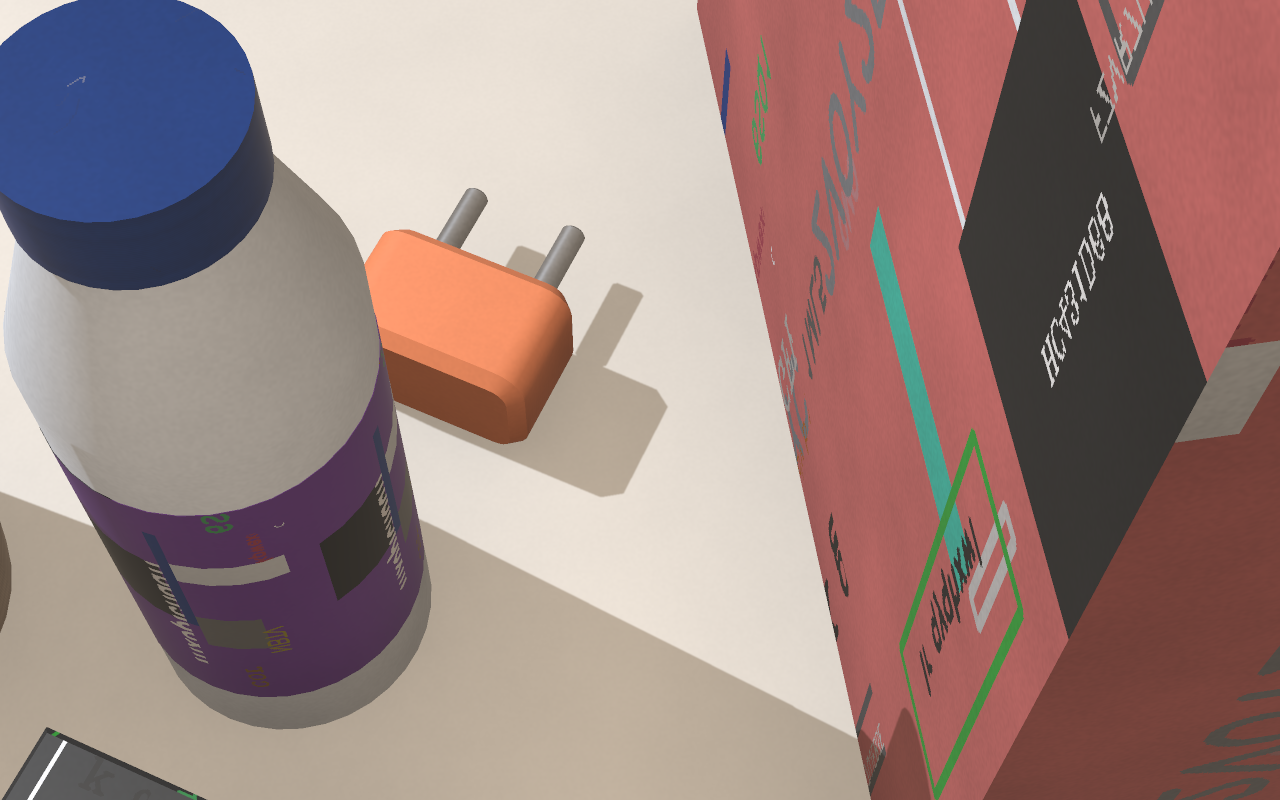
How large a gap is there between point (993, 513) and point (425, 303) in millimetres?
140

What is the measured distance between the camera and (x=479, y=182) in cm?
36.3

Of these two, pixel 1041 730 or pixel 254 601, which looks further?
pixel 254 601

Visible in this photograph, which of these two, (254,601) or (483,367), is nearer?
(254,601)

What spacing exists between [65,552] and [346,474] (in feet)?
0.311

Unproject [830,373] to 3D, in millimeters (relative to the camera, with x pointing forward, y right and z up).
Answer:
(291, 28, 4)

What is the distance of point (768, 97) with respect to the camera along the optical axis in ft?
1.025

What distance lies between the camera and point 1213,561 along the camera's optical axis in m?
0.174

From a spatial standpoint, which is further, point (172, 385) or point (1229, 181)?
point (172, 385)

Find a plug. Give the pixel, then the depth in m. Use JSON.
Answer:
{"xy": [471, 326], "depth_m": 0.321}

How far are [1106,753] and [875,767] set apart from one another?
8.0cm

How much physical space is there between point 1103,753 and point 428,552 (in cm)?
13.8

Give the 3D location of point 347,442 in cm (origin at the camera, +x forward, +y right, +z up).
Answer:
(24.7, -3.7, -0.5)

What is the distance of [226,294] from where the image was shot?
0.217m

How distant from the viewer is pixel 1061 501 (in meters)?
0.182

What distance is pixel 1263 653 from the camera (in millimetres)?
199

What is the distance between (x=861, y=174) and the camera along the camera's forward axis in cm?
25.0

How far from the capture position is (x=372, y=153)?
0.366 m
